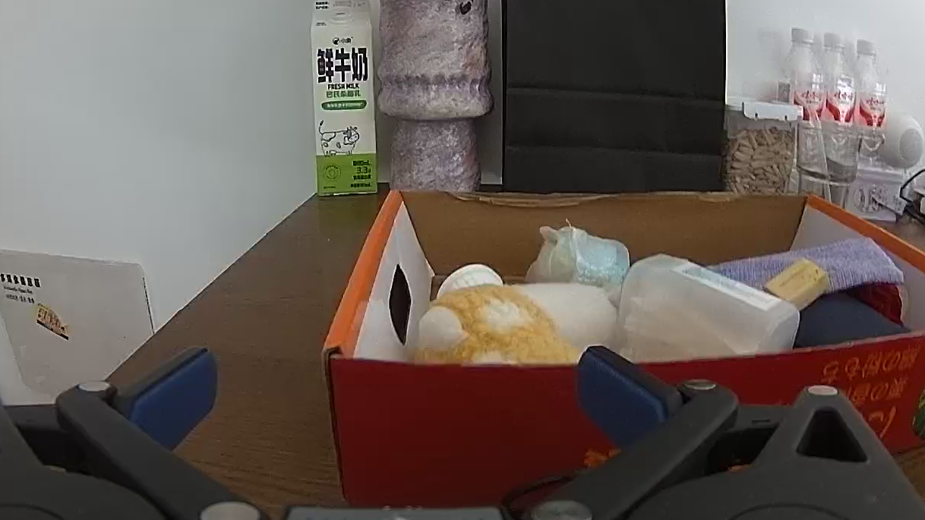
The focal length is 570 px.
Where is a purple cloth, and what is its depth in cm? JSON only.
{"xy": [842, 258], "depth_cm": 25.6}
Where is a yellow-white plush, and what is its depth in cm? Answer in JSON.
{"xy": [502, 318], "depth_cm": 24.0}
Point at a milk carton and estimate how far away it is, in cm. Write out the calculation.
Position in the image: (341, 97)
Edges: (314, 99), (375, 96)
Apparent size = sqrt((375 - 314)^2 + (99 - 96)^2) = 61 px
Physical size: about 7.3 cm
Depth = focal length * physical size / apparent size = 570 * 7.3 / 61 = 68.2 cm
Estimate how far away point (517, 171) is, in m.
0.634
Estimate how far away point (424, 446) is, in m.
0.187
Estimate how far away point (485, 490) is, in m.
0.192
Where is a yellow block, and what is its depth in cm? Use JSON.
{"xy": [798, 279], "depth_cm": 23.8}
